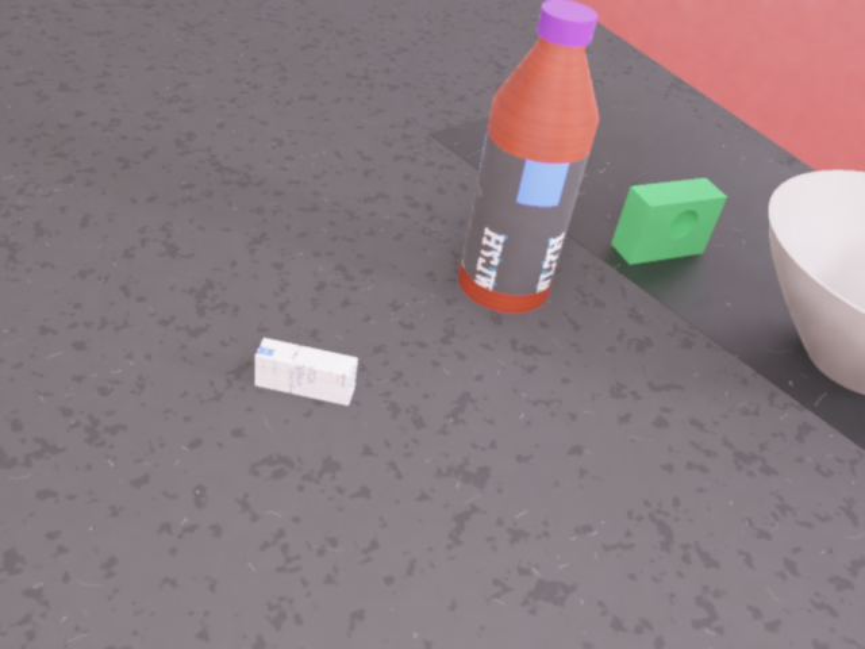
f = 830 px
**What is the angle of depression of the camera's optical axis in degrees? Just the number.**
40

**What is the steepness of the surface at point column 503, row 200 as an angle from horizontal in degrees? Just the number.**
90

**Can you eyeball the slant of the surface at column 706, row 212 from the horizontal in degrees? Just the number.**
90

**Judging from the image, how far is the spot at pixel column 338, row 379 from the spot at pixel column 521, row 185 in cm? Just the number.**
15.2

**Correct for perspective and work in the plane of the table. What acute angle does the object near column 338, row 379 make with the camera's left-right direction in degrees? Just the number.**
9

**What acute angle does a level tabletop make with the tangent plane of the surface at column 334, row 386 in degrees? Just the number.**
90

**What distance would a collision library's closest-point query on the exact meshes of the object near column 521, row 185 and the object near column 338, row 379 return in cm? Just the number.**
11.4

